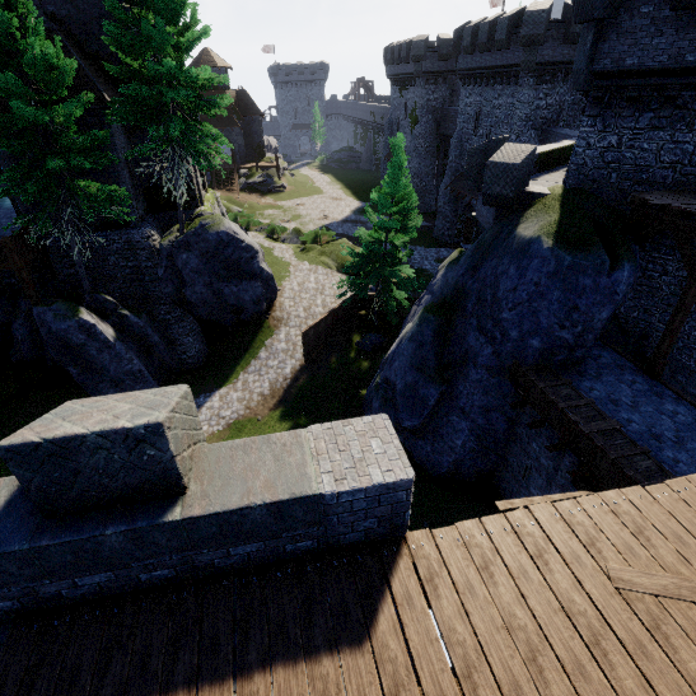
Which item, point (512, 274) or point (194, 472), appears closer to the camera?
point (194, 472)

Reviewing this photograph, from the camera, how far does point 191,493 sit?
399 centimetres

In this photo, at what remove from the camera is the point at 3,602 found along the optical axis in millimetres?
3823

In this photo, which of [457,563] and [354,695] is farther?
[457,563]

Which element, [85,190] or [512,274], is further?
[85,190]

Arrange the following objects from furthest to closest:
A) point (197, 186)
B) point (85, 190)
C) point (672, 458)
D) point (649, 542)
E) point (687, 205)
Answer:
point (197, 186), point (85, 190), point (687, 205), point (672, 458), point (649, 542)

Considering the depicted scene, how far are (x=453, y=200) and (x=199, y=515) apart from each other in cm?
4114

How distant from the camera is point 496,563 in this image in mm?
4440

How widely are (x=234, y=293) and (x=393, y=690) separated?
2135 cm

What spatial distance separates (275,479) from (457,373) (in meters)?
13.6

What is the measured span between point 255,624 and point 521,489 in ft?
45.1

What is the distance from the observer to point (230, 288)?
2240cm

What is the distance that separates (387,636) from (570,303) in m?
12.6

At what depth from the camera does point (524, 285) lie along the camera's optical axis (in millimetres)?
14461

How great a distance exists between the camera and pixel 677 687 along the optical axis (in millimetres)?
3550

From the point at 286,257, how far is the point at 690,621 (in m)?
30.8

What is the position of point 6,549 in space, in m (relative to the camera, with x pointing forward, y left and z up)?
(3.49, 3.08, -1.81)

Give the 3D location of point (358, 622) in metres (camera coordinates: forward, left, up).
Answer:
(3.93, -0.09, -2.68)

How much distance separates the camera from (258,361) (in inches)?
927

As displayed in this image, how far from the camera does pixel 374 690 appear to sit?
3493 millimetres

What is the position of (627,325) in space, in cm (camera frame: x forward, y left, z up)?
(1605, -1059, 86)

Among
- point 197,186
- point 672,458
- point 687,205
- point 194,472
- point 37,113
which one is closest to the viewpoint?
point 194,472

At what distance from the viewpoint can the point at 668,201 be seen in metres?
12.2
